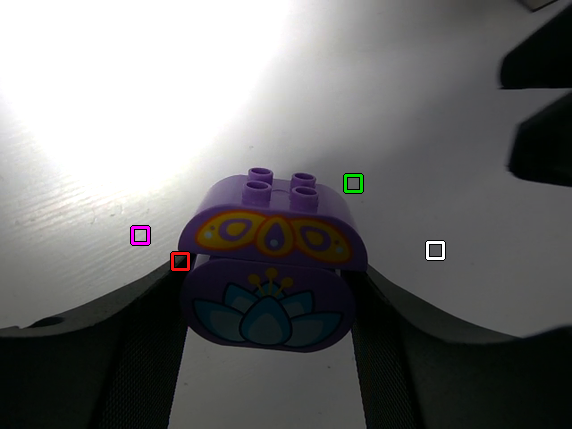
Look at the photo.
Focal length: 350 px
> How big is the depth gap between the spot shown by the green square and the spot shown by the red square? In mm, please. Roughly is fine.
171 mm
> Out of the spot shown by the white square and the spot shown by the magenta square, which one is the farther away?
the spot shown by the white square
